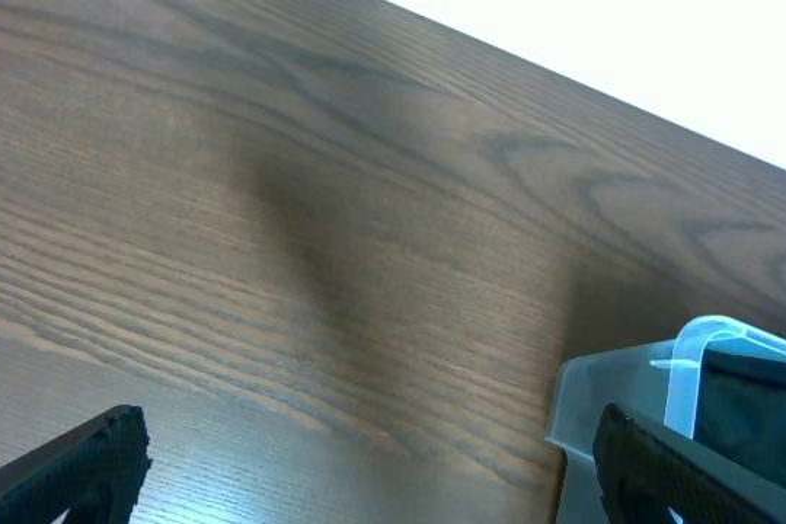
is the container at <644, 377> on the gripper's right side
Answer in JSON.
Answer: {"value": true}
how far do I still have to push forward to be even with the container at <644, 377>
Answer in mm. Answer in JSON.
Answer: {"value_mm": 141}
